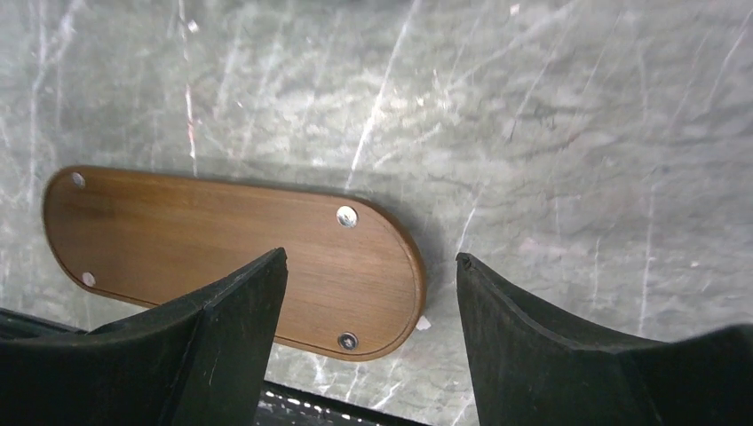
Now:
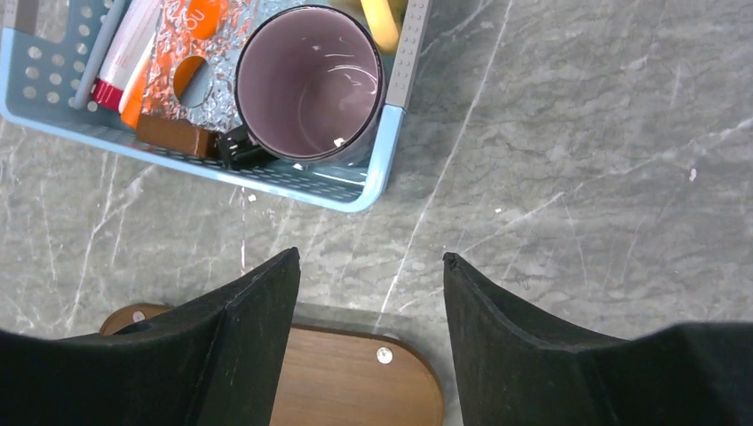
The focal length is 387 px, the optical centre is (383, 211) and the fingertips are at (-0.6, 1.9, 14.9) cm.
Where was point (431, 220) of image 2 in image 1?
[418, 34]
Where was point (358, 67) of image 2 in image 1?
out of view
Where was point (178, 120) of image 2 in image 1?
out of view
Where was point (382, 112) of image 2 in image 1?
out of view
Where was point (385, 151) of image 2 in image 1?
out of view
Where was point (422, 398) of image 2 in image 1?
[398, 278]
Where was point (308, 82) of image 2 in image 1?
out of view
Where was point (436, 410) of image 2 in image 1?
[415, 297]
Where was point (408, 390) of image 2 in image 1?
[379, 263]
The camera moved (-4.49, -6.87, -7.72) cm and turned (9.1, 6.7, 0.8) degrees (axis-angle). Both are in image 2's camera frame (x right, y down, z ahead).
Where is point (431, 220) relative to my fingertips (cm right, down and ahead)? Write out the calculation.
Same point in image 1: (418, 34)
Lens distortion: small
Corrected for the turn = (418, 34) rotated by (-9.1, -6.7, -0.8) degrees = (370, 104)
Disparity in y = 104 - 220 = -116 px
Pixels from centre = 104 - 211 = -107 px
Depth = (focal length · move down - pixels from centre · move ahead) / disparity = (387 · (-6.87) - (-107) · (-7.72)) / (-116) = (-2658.69 - 826.04) / (-116) = -3484.73 / (-116) = 30.0 cm
Right of the camera = (x - centre x) · depth / focal length = (431 - 383) · 30.0 / 387 = 3.7 cm
Down from the camera = (y - centre y) · depth / focal length = (220 - 211) · 30.0 / 387 = 0.7 cm
Offset = (right, down, depth) - fingertips = (3.7, 0.7, 30.0) - (-0.6, 1.9, 14.9) = (4.3, -1.2, 15.1) cm
Between the fingers? no
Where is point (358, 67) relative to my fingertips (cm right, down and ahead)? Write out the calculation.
Same point in image 1: out of view, so can't triangulate
Estimated depth ≈ 27.3 cm
Right of the camera = (x - centre x) · depth / focal length = (358 - 383) · 27.3 / 387 = -1.8 cm
Down from the camera = (y - centre y) · depth / focal length = (67 - 211) · 27.3 / 387 = -10.2 cm
Offset = (right, down, depth) - fingertips = (-1.8, -10.2, 27.3) - (-0.6, 1.9, 14.9) = (-1.2, -12.1, 12.4) cm
Between the fingers? no
